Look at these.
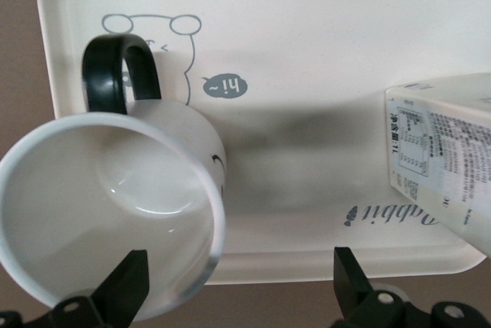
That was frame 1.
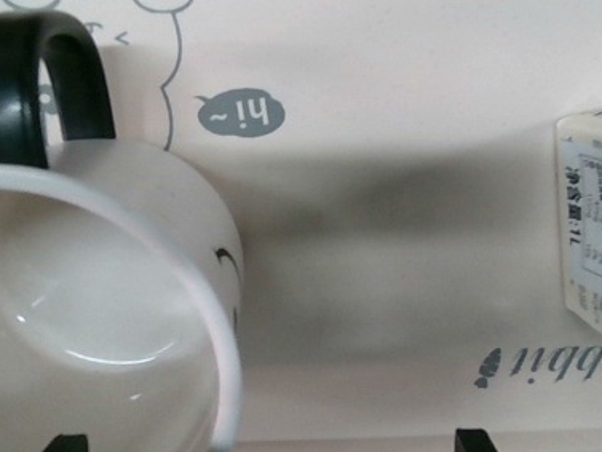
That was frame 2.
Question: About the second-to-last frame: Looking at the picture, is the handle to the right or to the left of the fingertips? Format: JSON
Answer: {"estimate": "left"}

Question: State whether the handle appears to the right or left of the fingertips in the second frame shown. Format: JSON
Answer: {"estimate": "left"}

